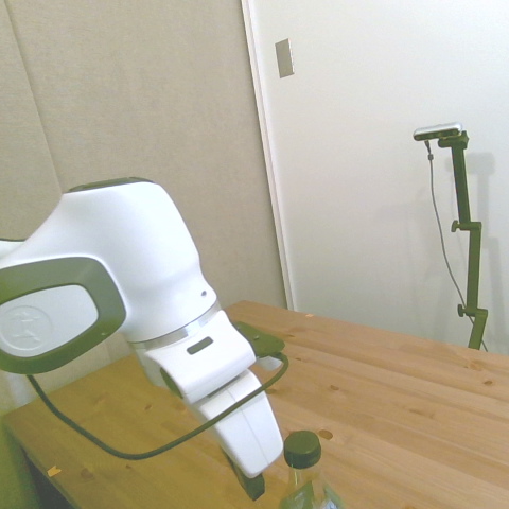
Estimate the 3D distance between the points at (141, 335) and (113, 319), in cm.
3.7
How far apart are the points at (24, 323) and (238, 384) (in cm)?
15.8
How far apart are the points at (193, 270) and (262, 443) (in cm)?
15.1
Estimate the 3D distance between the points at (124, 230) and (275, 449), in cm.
20.9
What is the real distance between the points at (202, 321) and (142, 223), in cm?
9.5
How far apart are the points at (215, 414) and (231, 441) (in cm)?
2.5
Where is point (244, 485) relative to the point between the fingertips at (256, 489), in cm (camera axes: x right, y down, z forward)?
-0.9, -1.7, -2.3
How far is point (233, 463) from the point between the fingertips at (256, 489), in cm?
5.4
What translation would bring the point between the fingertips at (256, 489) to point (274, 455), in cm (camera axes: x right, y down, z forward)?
2.7, -8.8, -10.8
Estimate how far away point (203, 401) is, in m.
0.32
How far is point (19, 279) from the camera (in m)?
0.29
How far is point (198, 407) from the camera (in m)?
0.32
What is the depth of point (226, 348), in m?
0.33
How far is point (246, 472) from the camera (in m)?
0.33
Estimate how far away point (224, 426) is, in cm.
31.4
